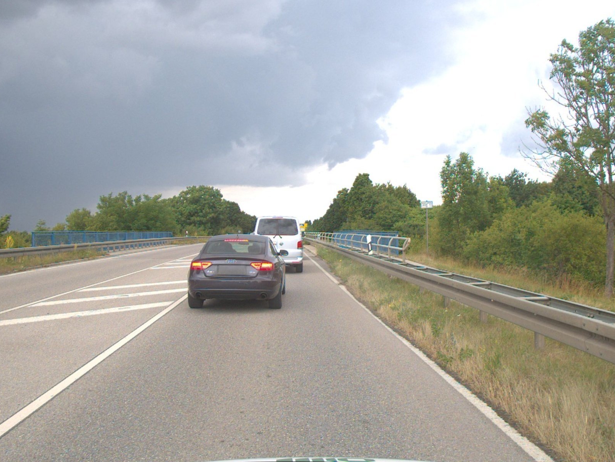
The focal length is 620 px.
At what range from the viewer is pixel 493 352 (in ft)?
21.0

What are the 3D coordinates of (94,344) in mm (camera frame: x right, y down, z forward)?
(-2819, 1429, 8156)

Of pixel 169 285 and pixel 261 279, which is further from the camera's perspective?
pixel 169 285

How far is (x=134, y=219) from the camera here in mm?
61058

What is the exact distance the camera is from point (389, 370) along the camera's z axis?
673 centimetres

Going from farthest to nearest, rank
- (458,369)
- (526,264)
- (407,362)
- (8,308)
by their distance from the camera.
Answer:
(526,264) → (8,308) → (407,362) → (458,369)

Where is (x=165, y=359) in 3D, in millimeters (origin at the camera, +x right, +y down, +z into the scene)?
(-1672, 1428, 7252)

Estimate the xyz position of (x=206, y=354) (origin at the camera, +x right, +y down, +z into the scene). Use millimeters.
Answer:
(-1250, 1441, 7630)

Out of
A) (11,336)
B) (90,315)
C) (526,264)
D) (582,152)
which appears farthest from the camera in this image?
(526,264)

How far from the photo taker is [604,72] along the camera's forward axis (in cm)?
1343

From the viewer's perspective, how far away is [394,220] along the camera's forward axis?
6416cm

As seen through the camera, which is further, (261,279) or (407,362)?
(261,279)

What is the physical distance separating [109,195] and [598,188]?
170 ft

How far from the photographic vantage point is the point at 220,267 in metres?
11.3

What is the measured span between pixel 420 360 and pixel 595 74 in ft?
40.9

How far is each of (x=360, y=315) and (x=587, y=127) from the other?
9.02 meters

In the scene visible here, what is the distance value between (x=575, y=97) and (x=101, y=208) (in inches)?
2043

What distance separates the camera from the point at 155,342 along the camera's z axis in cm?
828

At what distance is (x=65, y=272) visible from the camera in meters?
21.5

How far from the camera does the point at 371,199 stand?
67621 millimetres

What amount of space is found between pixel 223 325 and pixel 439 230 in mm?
23392

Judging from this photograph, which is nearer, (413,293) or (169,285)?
(413,293)

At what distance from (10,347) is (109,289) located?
7589 mm
